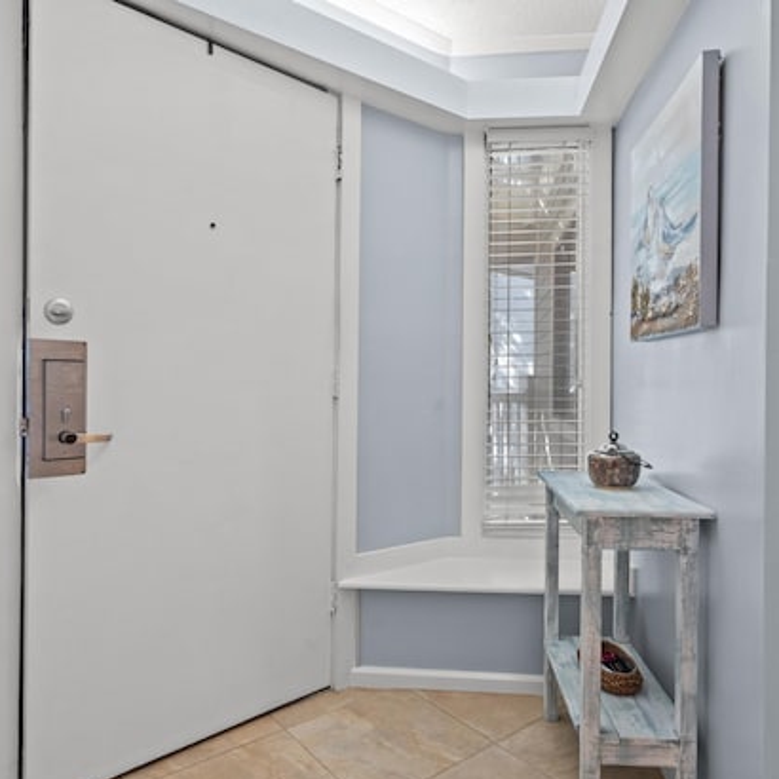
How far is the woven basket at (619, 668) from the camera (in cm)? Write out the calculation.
Edges: (613, 641), (613, 695)
True size ≈ 14.2 cm
Apparent size = 695 − 641 = 54 px
Focal length ≈ 610 px
Depth = focal length × true size ÷ apparent size = 610 × 14.2 ÷ 54 = 160.4 cm
